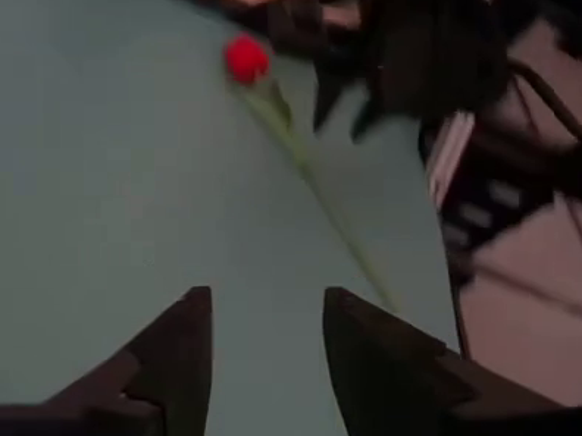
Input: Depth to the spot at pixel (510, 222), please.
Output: 0.663 m
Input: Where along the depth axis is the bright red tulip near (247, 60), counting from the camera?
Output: 0.436 m
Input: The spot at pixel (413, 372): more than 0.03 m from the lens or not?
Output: Yes
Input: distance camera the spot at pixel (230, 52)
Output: 0.444 m
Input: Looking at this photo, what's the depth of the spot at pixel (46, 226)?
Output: 0.272 m
